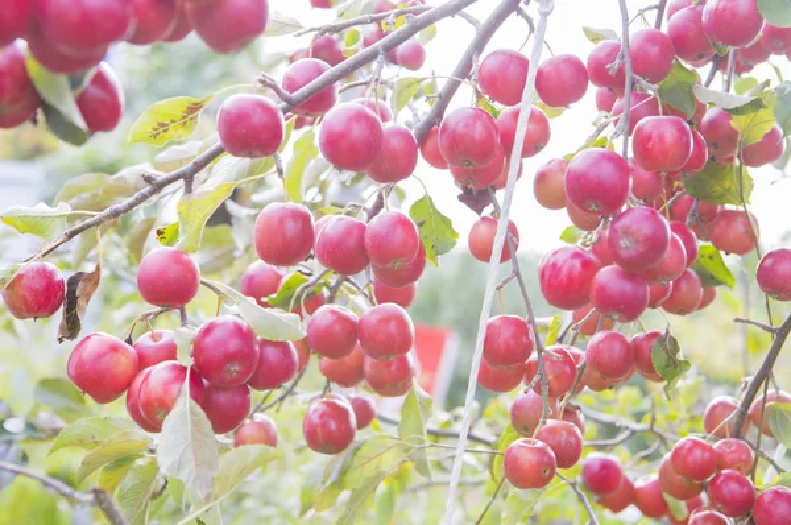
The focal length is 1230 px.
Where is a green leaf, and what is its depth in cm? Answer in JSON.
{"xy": [189, 445], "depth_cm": 66.9}
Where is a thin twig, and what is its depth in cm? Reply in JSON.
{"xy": [530, 319], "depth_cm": 76.6}
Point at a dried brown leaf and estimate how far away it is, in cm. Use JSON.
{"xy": [78, 301], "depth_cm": 72.3}
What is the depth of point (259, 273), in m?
0.90
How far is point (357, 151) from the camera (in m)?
0.72
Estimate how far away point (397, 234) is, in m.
0.76
